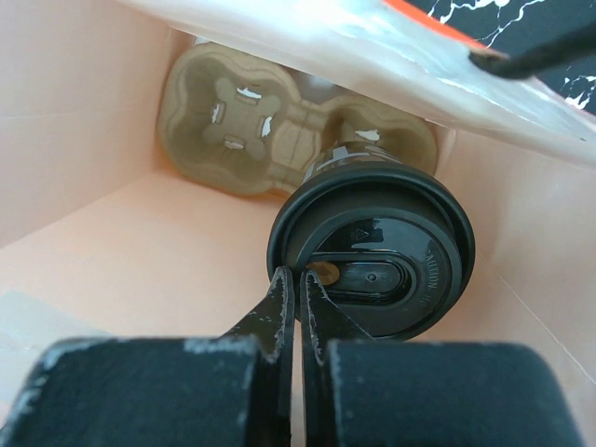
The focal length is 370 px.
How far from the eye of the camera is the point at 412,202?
0.457ft

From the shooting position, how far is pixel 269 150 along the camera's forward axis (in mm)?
296

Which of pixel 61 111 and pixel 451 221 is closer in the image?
pixel 451 221

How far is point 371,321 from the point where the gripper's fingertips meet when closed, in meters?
0.039

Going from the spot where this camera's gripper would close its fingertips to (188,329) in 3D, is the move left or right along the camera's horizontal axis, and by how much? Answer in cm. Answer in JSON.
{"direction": "left", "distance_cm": 5.0}

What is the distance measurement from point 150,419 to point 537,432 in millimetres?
31

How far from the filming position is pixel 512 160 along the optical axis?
0.170 metres

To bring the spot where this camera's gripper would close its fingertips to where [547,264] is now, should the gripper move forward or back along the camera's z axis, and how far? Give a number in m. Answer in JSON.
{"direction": "back", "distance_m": 0.018}

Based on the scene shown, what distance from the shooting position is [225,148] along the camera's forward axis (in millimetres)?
310

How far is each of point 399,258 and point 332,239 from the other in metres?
0.027

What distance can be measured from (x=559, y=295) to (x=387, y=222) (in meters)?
0.062

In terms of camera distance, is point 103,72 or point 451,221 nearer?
point 451,221

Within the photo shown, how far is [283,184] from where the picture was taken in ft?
0.967

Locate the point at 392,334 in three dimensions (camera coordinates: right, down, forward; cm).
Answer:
(4.0, 4.7, 16.1)

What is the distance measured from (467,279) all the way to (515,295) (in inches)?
0.72

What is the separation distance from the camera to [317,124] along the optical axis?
0.901ft

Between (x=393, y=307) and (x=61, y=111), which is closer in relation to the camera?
(x=393, y=307)

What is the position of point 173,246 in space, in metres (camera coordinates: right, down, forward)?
(-0.078, 0.012, 0.223)

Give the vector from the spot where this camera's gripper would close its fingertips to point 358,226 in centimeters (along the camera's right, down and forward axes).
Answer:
(2.4, -2.0, -0.8)

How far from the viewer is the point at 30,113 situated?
16.0 cm

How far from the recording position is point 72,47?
0.172 m

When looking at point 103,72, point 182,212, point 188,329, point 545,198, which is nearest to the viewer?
point 545,198

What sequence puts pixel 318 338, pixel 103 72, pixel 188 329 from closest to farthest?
1. pixel 318 338
2. pixel 188 329
3. pixel 103 72

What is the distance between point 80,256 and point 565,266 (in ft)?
0.697

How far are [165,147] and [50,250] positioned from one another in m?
0.132

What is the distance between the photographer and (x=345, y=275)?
15.1 cm

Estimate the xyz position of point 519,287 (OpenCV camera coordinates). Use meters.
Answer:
(0.086, 0.024, 0.143)
